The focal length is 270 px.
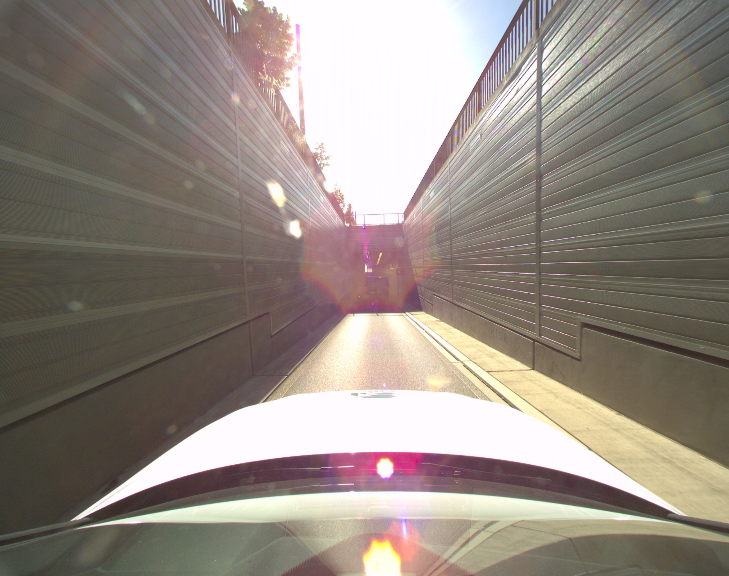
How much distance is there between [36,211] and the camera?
1.74m

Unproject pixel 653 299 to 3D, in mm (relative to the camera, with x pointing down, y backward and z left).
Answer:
(124, -2672, -2779)

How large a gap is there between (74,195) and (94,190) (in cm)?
18

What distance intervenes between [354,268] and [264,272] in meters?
26.2

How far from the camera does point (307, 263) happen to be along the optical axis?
356 inches

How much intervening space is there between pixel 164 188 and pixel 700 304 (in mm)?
5067

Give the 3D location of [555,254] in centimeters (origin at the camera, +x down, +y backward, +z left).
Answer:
(-47, -404, -276)

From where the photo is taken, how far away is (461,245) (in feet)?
27.1

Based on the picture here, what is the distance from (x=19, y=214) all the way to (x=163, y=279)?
1.17 m

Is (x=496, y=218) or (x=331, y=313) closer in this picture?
(x=496, y=218)

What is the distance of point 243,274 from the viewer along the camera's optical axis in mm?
4506

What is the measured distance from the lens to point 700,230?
2262mm

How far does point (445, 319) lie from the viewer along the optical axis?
10582 millimetres

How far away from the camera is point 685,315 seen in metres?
2.40

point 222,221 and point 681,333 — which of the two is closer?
point 681,333

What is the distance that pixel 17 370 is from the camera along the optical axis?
161 cm

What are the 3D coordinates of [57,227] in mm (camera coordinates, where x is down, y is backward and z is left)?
(-396, -1855, 2124)

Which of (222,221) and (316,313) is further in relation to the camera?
(316,313)

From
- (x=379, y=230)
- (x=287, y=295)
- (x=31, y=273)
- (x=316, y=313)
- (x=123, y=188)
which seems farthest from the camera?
(x=379, y=230)

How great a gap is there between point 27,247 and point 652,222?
5.00 m

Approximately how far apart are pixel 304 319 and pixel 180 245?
550cm

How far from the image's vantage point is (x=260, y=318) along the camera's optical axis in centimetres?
507

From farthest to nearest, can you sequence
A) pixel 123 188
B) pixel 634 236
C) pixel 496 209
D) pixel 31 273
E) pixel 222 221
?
pixel 496 209, pixel 222 221, pixel 634 236, pixel 123 188, pixel 31 273
